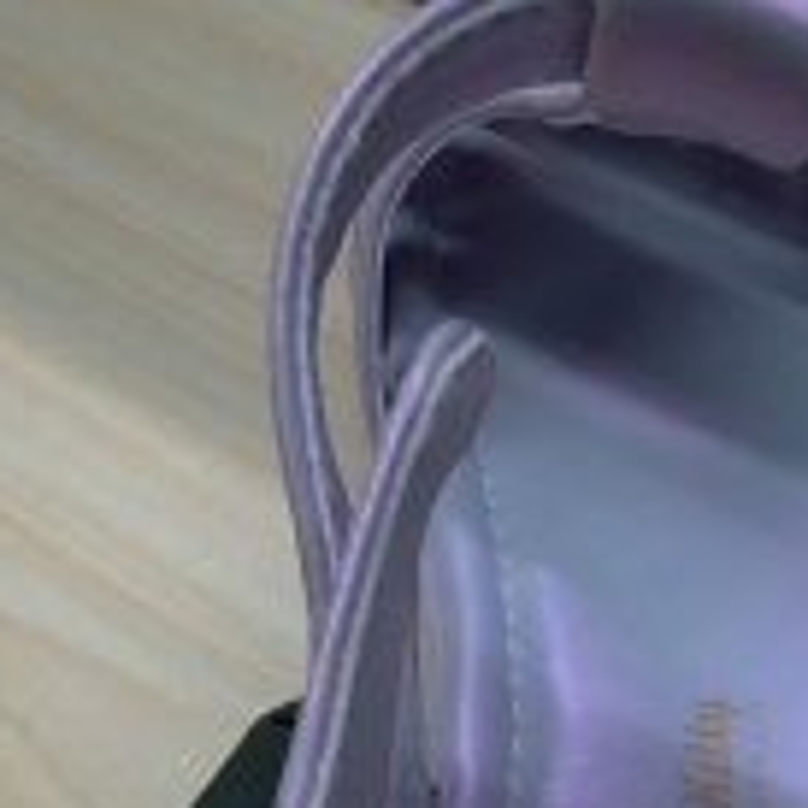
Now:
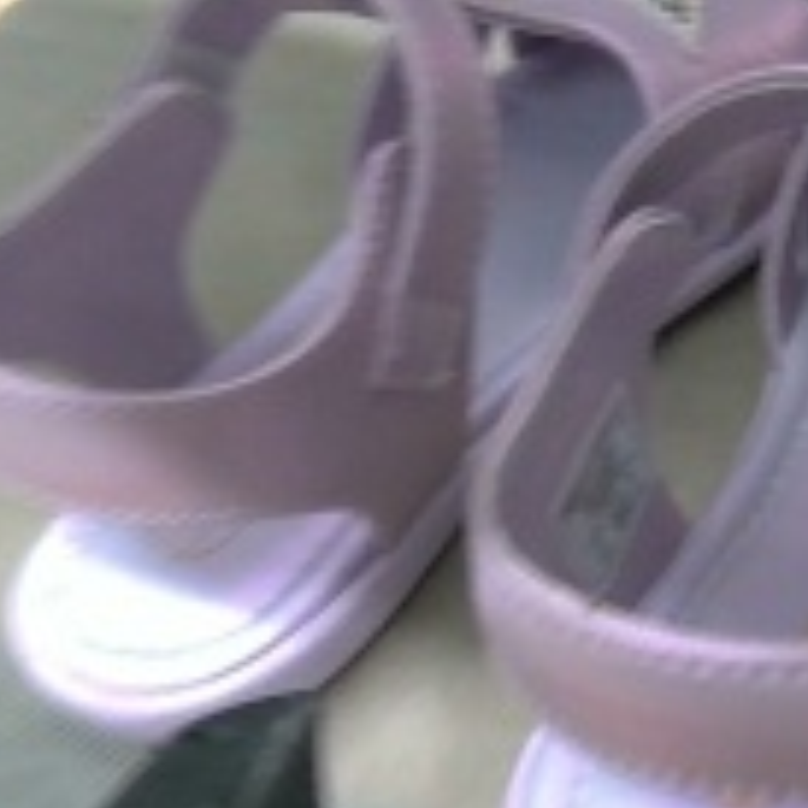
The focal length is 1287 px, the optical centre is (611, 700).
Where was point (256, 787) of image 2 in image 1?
on the gripper
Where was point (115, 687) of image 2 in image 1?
out of view
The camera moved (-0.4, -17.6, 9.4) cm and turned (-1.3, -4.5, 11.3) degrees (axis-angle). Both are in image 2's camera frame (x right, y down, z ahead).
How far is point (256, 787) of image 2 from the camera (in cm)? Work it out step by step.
Same point in image 1: it moves with the camera, so can't triangulate
Depth by eye ≈ 8.4 cm
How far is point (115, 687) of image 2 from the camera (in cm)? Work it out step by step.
Same point in image 1: out of view, so can't triangulate
Depth by eye ≈ 17.1 cm
